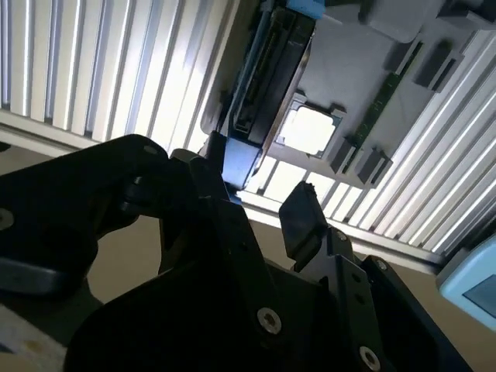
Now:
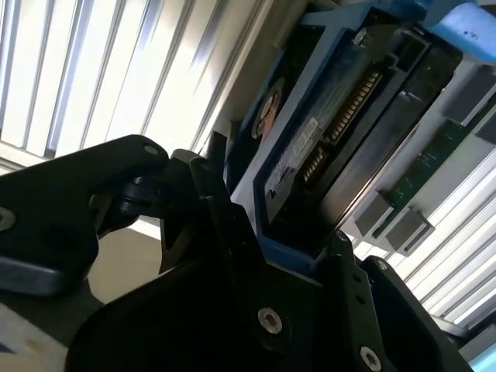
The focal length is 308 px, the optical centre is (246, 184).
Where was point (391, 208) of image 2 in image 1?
[353, 148]
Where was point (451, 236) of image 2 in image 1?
[414, 172]
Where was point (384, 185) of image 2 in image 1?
[349, 132]
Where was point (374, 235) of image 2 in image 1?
[344, 172]
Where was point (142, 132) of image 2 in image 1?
[156, 107]
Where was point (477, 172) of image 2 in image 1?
[425, 114]
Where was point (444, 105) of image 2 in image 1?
[385, 61]
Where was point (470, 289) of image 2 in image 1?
[440, 218]
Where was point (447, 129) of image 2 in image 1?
[389, 80]
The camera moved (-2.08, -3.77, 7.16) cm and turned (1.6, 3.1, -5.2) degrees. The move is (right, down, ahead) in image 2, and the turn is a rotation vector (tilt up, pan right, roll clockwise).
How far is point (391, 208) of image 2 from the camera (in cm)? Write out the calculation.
Same point in image 1: (353, 148)
Lens distortion: small
Corrected for the turn = (353, 148) rotated by (-1.6, -3.1, 5.2) degrees = (337, 166)
Shift in x = 337 − 391 = -54 px
Pixels from centre = 337 − 246 = 91 px
Depth = (focal length × move right − pixels from centre × move ahead) / shift = (308 × (-2.08) − 91 × 7.16) / (-54) = (-640.64 − 651.56) / (-54) = -1292.2 / (-54) = 23.9 cm
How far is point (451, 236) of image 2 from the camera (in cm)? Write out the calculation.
Same point in image 1: (414, 172)
Lens distortion: small
Corrected for the turn = (414, 172) rotated by (-1.6, -3.1, 5.2) degrees = (393, 195)
Shift in x = 393 − 451 = -58 px
Pixels from centre = 393 − 246 = 147 px
Depth = (focal length × move right − pixels from centre × move ahead) / shift = (308 × (-2.08) − 147 × 7.16) / (-58) = (-640.64 − 1052.52) / (-58) = -1693.16 / (-58) = 29.2 cm
